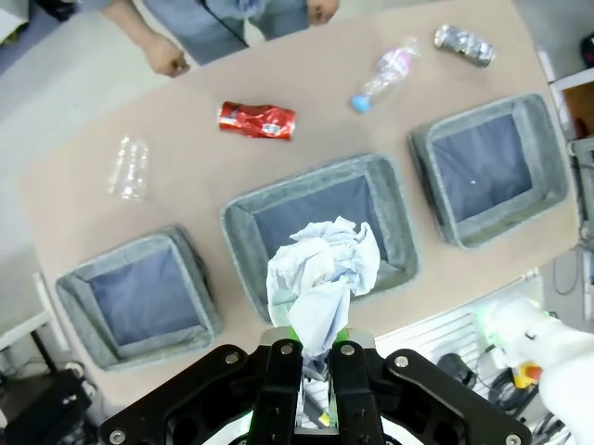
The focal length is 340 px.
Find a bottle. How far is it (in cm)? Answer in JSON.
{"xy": [393, 67], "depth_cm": 50.3}
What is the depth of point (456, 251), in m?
0.601
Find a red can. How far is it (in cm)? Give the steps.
Pixel: (252, 120)
Endpoints: (218, 117), (295, 124)
Size in pixels = sqrt((295 - 218)^2 + (124 - 117)^2) = 77 px
Actual size ≈ 12.6 cm
Distance = focal length * actual size / size in pixels = 340 * 12.6 / 77 = 55.6 cm
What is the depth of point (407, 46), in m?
0.507
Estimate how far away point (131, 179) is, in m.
0.582
